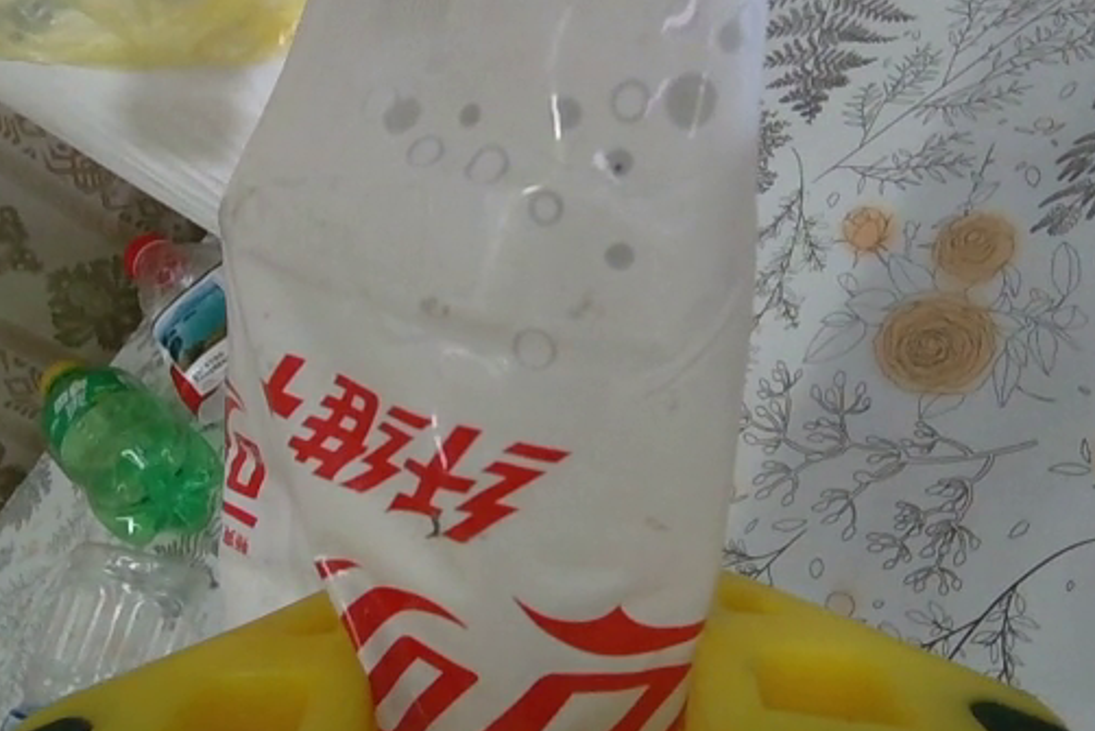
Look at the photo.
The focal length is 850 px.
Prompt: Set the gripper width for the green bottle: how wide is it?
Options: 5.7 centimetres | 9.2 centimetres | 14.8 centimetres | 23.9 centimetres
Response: 5.7 centimetres

